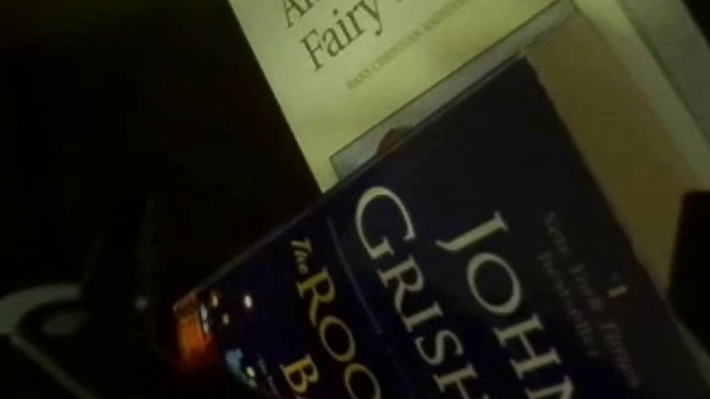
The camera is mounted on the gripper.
- the spot at (592, 176) camera range (millimetres): 210
- the spot at (409, 329) or the spot at (274, 173) nearer camera: spot at (409, 329)
- proximity winner the spot at (690, 82) vs the spot at (405, 382): spot at (690, 82)
- distant one of the spot at (447, 391), the spot at (253, 341): spot at (253, 341)
- direct distance the spot at (447, 391)–the spot at (409, 329) (millimetres): 18
